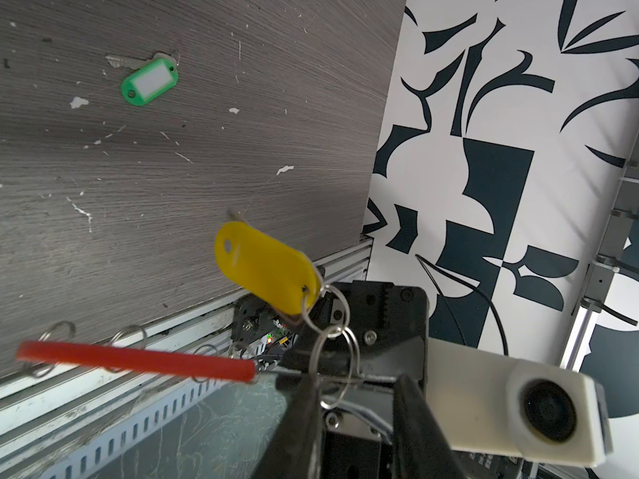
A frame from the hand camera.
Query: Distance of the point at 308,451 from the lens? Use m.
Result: 0.077 m
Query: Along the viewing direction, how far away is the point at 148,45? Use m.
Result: 0.265 m
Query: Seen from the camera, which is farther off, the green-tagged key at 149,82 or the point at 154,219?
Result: the point at 154,219
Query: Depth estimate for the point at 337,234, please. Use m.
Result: 0.622 m
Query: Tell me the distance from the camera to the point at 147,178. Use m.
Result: 0.301 m
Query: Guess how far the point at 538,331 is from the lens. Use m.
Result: 0.593 m
